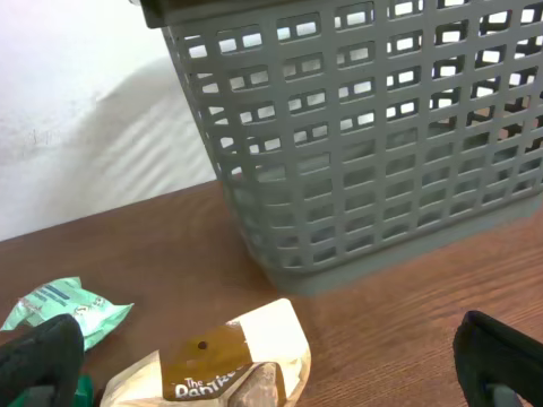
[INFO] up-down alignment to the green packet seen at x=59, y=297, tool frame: 6.4 inches down
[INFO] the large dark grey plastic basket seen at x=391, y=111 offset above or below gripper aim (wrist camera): 0.6 inches up
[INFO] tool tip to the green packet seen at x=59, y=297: 13.2 inches
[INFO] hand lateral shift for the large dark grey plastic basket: 3.3 inches to the right
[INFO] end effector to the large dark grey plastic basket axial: 8.0 inches
